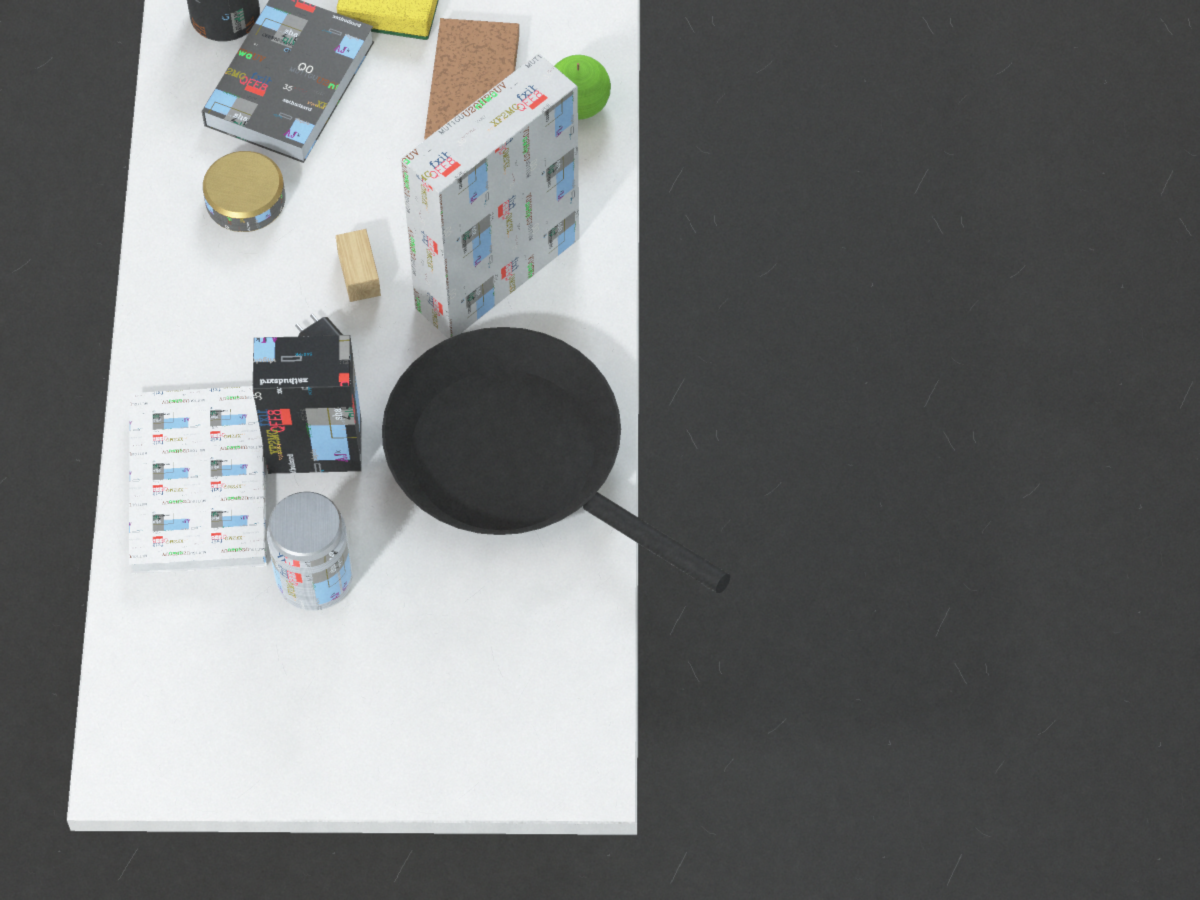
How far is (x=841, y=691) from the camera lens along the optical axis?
3839 millimetres

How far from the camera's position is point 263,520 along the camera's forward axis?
10.628 feet

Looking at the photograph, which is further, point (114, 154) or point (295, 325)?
point (114, 154)

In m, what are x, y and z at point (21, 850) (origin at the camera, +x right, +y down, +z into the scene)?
(-0.665, 0.460, 3.743)

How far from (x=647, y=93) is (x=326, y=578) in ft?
4.246

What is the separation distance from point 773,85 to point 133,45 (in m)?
0.846

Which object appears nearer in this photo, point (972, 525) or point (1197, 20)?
point (972, 525)

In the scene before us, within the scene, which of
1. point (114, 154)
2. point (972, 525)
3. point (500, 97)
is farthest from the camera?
point (114, 154)

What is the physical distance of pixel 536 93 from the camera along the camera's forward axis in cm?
318.1

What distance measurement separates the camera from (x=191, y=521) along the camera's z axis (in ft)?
10.623

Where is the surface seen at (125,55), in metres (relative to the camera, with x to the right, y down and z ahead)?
(-0.625, -0.520, 4.292)

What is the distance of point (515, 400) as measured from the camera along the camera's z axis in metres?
3.325

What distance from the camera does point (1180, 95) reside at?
4.257 meters

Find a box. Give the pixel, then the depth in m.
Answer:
(307,403), 3.167 m

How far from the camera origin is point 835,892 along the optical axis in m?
3.716

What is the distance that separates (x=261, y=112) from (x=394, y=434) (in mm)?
424

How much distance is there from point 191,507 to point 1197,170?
1572 millimetres

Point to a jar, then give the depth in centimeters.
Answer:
(309, 551), 311.2 centimeters

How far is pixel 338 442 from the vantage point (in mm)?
3236
